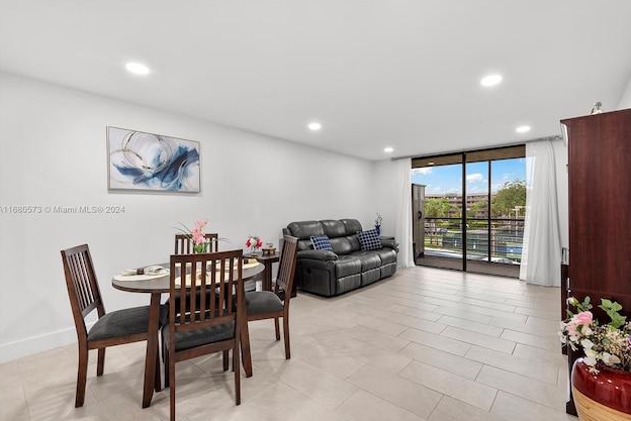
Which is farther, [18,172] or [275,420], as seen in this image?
[18,172]

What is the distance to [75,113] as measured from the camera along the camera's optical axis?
2865 millimetres

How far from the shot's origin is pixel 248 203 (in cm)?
439

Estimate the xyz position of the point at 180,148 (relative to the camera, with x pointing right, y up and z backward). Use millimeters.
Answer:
(-1673, 765, -3602)

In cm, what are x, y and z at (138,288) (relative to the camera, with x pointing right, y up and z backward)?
(-114, -50, -187)

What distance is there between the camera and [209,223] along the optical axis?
3.90 metres

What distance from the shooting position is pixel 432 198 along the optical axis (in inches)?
281

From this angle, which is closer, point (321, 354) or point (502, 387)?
point (502, 387)

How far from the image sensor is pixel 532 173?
16.3ft

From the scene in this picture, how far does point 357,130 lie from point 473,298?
9.90 feet

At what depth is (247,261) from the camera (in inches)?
105

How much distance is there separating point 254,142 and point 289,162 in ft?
2.63

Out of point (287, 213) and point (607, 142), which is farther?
point (287, 213)

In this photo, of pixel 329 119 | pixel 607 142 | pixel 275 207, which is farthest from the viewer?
pixel 275 207

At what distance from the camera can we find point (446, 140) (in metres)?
5.01

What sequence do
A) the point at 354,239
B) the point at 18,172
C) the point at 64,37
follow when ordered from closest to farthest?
the point at 64,37
the point at 18,172
the point at 354,239

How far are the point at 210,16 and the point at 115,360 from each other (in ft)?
9.26

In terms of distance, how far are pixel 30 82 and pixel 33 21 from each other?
109cm

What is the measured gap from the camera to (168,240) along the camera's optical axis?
348cm

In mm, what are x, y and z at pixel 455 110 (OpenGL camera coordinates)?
(1695, 1211, -3480)

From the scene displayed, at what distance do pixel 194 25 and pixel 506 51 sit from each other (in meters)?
2.26

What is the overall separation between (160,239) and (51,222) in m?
0.97

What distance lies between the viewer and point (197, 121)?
3.81 meters
